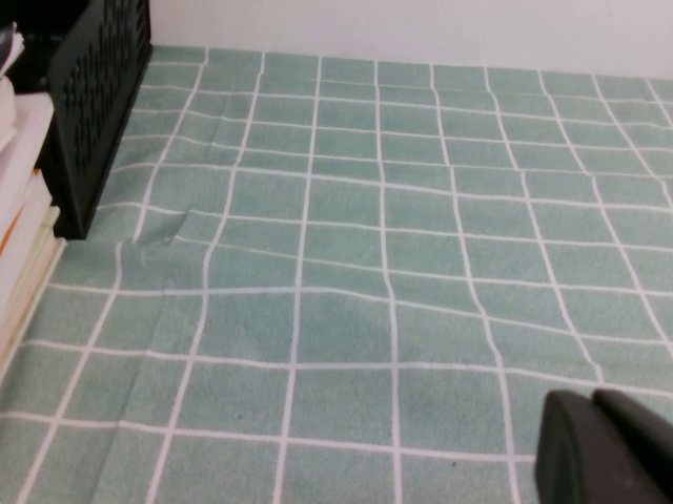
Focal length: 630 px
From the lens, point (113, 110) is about 38.4 cm away.
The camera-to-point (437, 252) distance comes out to 34.6 cm.
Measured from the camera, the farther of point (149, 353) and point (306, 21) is point (306, 21).
